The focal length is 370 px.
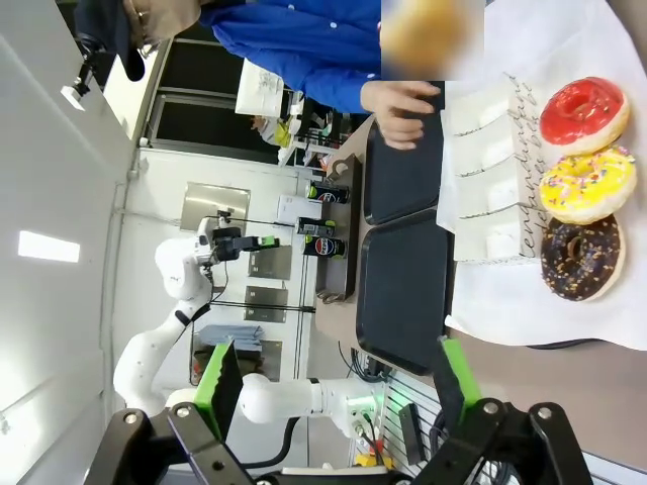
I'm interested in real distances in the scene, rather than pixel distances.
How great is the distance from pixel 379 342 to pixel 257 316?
324.0 centimetres

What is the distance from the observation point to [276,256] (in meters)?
3.844

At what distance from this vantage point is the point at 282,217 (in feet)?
13.003

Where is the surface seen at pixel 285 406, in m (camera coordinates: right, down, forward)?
(-0.105, 0.429, 0.935)

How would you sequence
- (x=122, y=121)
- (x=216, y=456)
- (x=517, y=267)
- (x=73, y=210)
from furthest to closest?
(x=122, y=121)
(x=73, y=210)
(x=517, y=267)
(x=216, y=456)

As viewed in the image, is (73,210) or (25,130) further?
(73,210)

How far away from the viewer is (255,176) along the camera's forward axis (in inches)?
155.94

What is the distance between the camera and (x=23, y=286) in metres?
1.948

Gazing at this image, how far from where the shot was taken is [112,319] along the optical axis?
3517 millimetres

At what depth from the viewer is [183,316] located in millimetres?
927

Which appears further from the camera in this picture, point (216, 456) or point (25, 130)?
point (25, 130)

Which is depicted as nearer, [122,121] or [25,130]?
[25,130]

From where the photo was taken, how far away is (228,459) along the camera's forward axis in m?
0.075

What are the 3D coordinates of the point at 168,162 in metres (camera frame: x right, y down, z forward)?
(-1.732, -0.973, 3.742)

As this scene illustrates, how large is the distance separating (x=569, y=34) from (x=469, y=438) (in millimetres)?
433

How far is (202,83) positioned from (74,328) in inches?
118.52

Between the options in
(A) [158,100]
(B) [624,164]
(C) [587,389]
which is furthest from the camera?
(A) [158,100]

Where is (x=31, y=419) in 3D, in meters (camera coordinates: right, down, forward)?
(-2.184, 1.272, 1.877)

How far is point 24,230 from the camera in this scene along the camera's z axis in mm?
1942

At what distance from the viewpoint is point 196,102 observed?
3.822 m

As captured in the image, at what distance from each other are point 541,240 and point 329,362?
315.2cm

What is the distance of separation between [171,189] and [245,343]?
6.071ft

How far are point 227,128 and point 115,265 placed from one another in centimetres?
196.6
